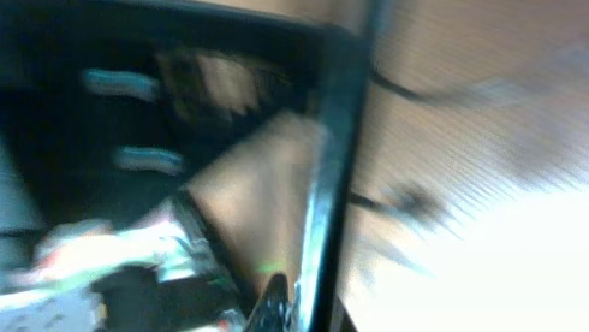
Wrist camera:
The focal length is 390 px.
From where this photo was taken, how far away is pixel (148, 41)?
Roughly 9.4 centimetres.
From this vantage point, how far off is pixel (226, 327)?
44.3 centimetres or so.
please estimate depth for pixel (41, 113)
Depth: 8.9 centimetres.
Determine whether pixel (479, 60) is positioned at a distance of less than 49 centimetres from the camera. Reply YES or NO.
YES
